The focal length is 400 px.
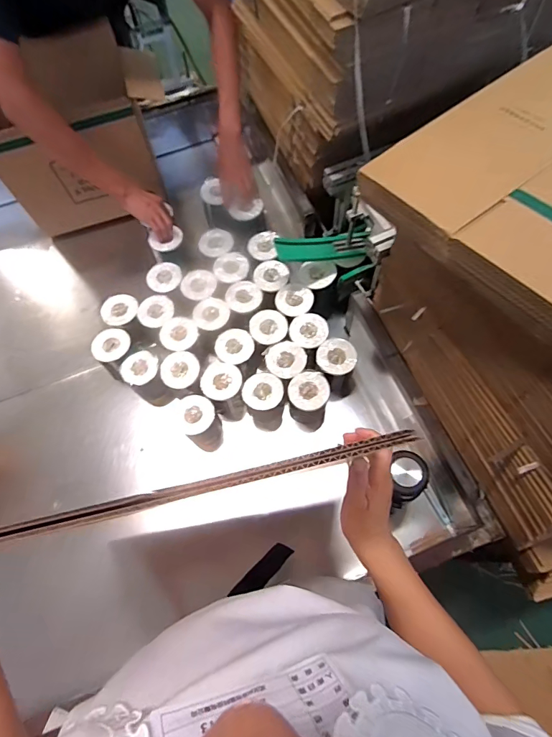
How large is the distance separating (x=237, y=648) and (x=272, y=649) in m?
0.028

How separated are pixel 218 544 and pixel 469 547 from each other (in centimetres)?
66.7

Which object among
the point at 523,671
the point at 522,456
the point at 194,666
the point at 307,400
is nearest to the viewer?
the point at 194,666

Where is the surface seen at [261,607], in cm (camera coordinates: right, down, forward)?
(-1.3, 22.2, 35.4)

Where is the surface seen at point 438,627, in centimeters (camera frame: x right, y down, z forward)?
(16.7, 26.7, 39.6)

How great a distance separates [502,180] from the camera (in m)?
0.613

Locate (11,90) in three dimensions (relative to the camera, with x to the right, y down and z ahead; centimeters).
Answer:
(-54.6, -56.8, 86.4)

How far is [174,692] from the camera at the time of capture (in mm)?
259

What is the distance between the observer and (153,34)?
6.571ft

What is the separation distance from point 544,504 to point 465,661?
1.214ft

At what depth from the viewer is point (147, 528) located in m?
0.904

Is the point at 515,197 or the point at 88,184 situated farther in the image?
the point at 88,184

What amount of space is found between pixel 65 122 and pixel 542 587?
1.495 m

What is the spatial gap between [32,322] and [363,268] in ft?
3.170

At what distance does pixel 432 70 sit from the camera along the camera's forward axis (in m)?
0.841

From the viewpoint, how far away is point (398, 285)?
0.839 m

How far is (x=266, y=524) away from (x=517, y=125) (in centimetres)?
98.6

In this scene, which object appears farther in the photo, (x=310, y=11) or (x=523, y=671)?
(x=523, y=671)

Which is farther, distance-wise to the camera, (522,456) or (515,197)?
(522,456)

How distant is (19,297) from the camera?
46.29 inches

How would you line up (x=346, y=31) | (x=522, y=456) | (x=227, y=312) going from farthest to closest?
(x=227, y=312), (x=346, y=31), (x=522, y=456)

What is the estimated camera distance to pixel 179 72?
7.040ft

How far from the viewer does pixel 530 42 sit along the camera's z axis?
0.877m
